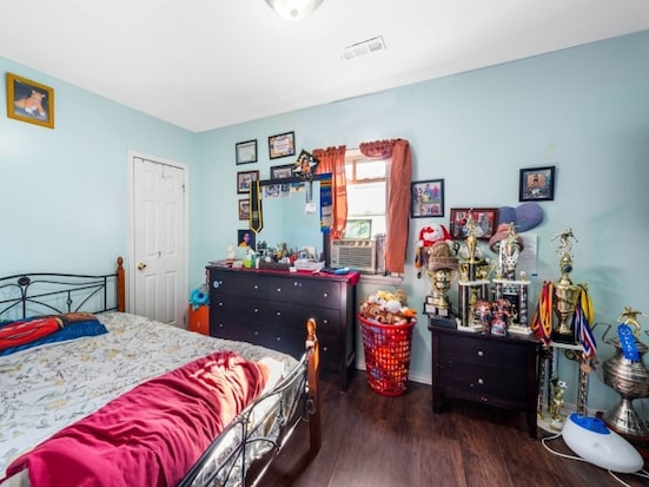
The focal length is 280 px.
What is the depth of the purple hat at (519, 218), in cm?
219.3
